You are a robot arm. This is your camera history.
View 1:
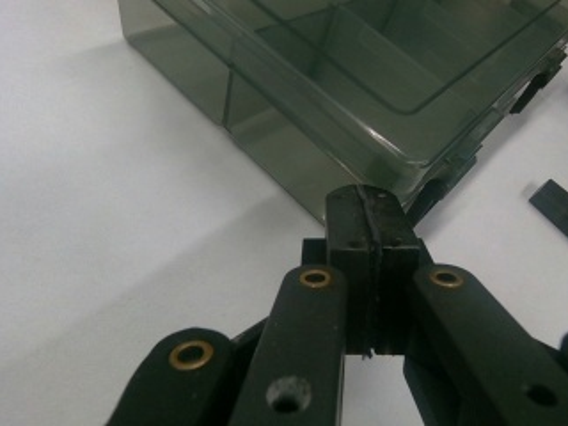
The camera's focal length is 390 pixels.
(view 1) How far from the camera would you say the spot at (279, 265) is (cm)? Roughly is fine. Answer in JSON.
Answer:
{"result_cm": 12}
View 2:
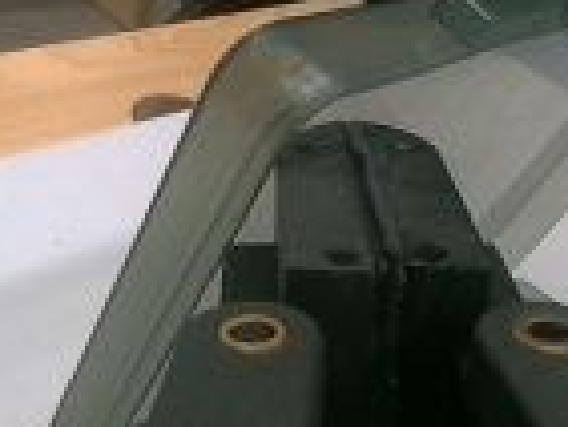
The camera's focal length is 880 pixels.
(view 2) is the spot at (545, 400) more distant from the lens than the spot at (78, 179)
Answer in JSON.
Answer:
{"result": false}
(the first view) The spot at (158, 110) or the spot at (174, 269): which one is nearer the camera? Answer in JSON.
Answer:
{"result": "spot at (174, 269)"}
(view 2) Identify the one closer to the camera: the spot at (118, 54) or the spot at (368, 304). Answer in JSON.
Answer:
{"result": "spot at (368, 304)"}
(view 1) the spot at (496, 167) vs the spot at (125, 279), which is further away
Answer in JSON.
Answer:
{"result": "spot at (496, 167)"}
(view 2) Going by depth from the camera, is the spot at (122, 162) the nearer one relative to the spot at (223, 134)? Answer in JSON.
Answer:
{"result": false}
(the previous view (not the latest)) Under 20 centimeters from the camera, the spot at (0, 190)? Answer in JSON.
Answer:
{"result": true}
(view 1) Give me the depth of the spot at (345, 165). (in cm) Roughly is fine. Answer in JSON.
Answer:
{"result_cm": 11}
